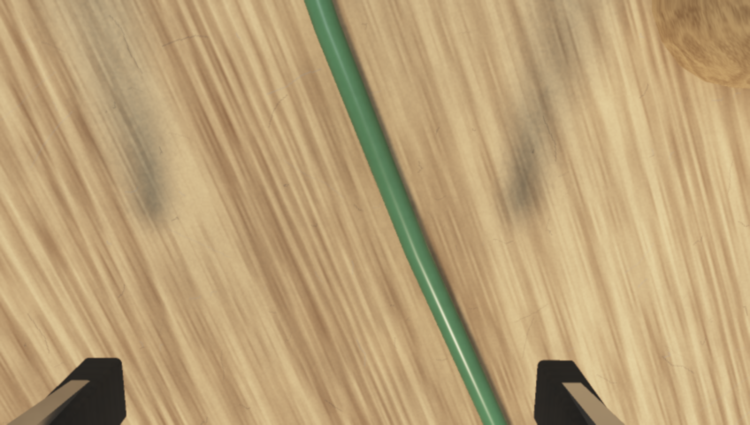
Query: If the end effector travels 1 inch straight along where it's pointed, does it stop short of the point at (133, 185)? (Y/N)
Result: Y
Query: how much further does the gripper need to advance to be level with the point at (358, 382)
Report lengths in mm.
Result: 48 millimeters
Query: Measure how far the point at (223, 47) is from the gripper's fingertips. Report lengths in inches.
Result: 3 inches
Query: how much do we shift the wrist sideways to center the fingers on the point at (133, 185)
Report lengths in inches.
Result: 2 inches to the left
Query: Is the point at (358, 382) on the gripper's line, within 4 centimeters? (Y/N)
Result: Y
